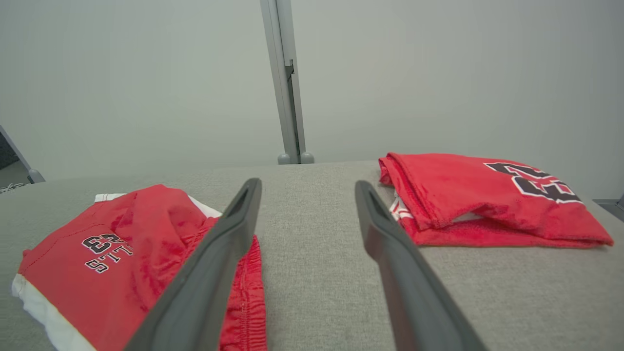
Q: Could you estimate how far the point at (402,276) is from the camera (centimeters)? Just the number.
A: 6.6
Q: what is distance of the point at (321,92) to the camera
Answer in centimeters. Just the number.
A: 62.3
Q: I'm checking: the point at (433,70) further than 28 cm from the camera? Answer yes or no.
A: Yes.
